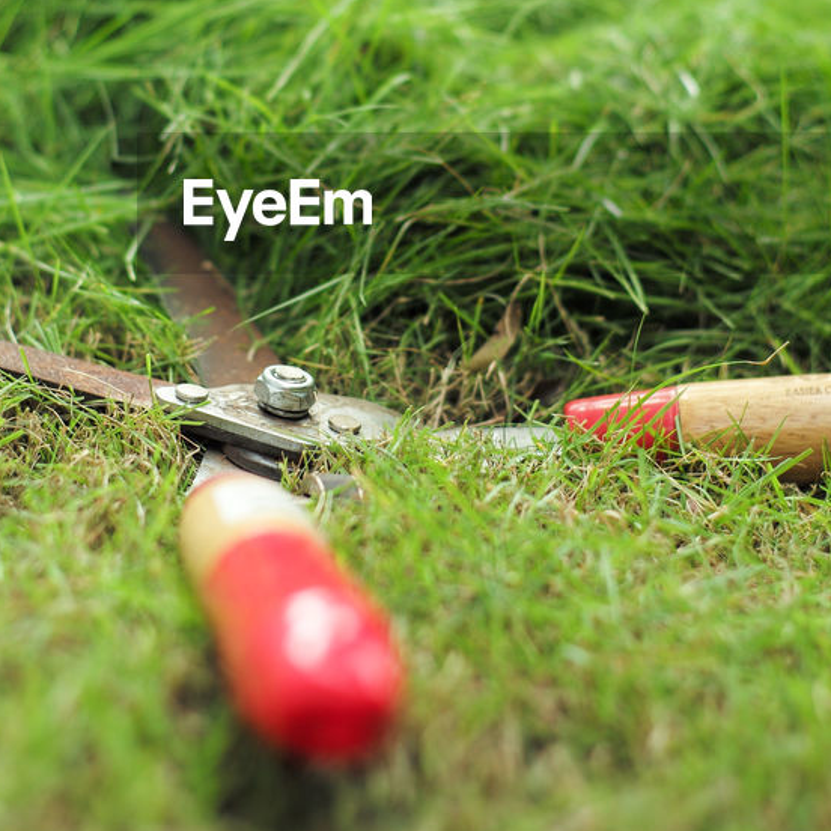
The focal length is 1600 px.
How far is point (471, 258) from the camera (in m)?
0.584
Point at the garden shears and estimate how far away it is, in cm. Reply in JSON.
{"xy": [231, 500], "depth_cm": 41.9}
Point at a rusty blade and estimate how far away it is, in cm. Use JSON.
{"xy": [73, 372], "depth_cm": 50.9}
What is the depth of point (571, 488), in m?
0.501
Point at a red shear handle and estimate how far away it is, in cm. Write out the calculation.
Pixel: (289, 622)
Edges: (213, 479), (363, 756)
Size in the image = √((363 − 213)² + (756 − 479)²) = 315 px
Actual size ≈ 7.3 cm
Depth = focal length × actual size ÷ size in the image = 1600 × 7.3 ÷ 315 = 37.1 cm
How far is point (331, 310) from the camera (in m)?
0.563
